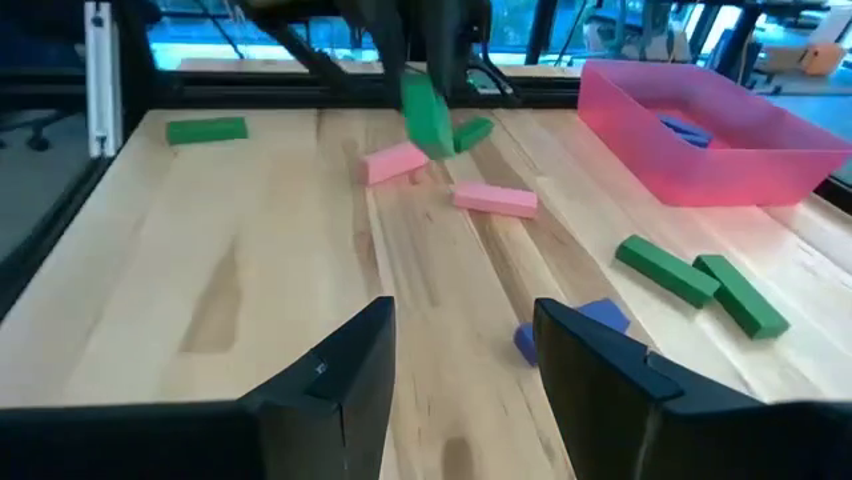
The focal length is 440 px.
1. Moving the center of a region of interest from the green block at (684, 280) over to the pink block at (483, 198), is the horizontal move to the right or left? Return JSON.
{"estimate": "left"}
2. Along the camera's left-right direction, which way would the green block at (684, 280) have to move to get farther from the pink block at (483, 198): right or left? Return JSON.
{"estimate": "right"}
